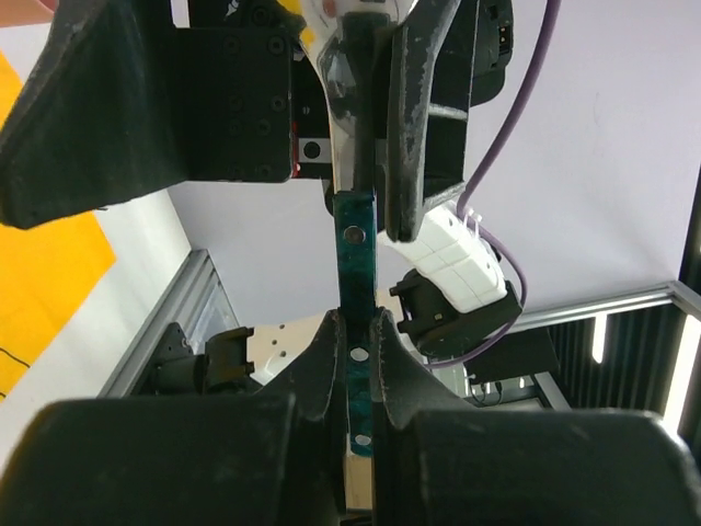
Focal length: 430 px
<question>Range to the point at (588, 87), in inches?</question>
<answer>27.7 inches.</answer>
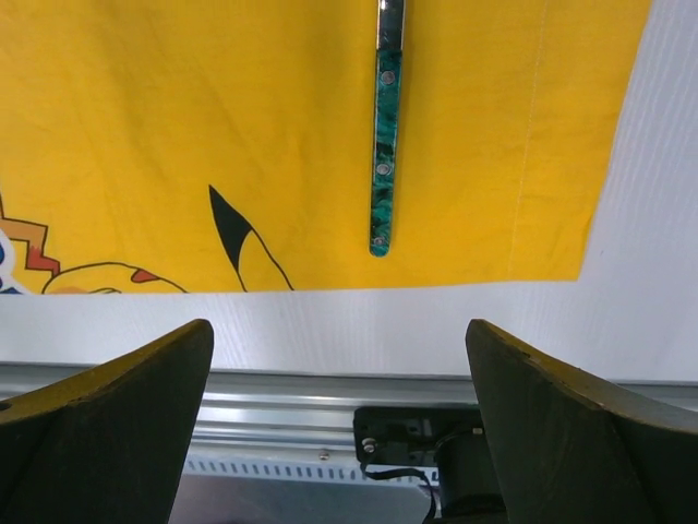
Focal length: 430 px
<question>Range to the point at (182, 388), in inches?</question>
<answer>4.7 inches.</answer>
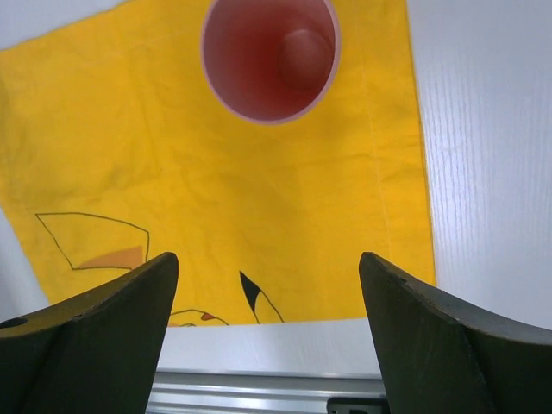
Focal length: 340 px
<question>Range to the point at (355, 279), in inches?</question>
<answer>14.8 inches.</answer>
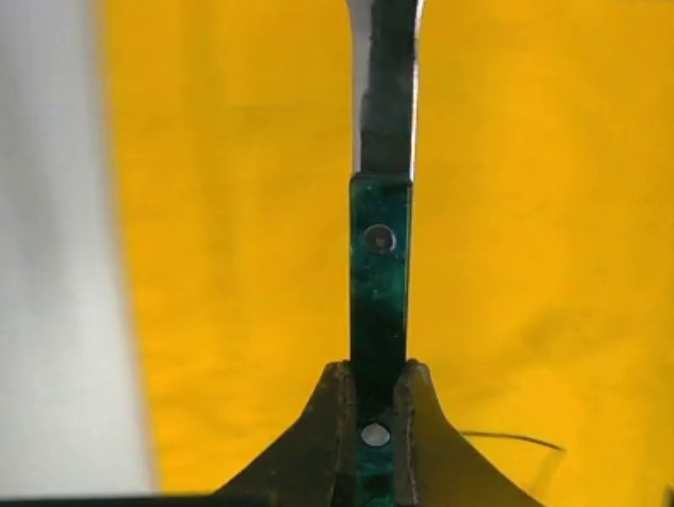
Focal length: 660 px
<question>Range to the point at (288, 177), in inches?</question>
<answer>10.4 inches.</answer>
